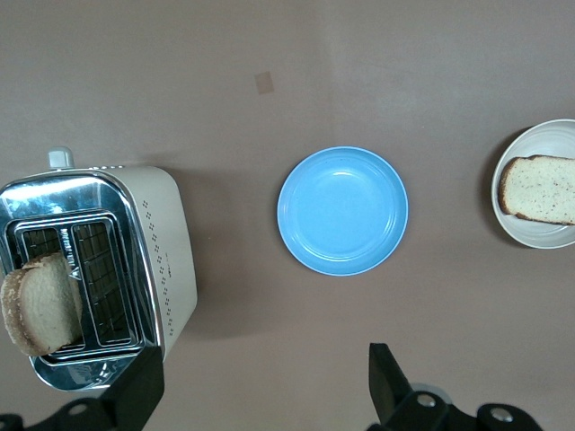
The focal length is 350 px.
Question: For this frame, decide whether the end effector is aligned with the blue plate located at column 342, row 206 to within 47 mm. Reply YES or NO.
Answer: NO

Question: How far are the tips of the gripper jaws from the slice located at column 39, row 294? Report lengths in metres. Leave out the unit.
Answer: 0.307

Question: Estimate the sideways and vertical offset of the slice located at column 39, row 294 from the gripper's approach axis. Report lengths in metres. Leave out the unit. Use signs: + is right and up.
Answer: (-0.245, -0.030)

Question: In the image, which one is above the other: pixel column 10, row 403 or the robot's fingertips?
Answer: the robot's fingertips

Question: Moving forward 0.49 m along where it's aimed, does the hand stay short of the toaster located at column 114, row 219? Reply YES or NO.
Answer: NO

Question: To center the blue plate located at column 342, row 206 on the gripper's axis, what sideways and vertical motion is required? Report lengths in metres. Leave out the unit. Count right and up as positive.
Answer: (0.091, 0.049)

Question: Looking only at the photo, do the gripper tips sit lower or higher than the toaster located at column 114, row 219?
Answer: lower

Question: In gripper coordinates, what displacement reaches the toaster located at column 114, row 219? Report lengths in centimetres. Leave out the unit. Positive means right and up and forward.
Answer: (-17.4, 4.4, 20.2)

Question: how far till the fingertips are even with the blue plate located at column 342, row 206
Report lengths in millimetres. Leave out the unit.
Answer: 383

